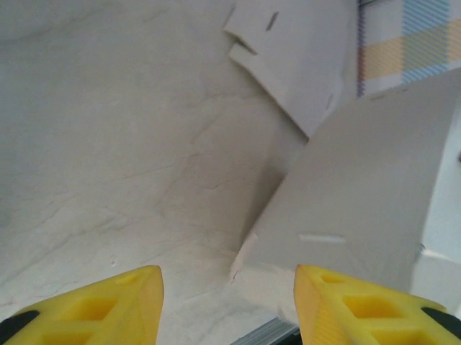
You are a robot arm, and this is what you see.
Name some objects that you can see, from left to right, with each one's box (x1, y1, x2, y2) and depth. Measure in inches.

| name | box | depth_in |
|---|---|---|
| white cardboard box | [224, 0, 357, 136] | 19.7 |
| checkered cloth | [357, 0, 461, 97] | 26.9 |

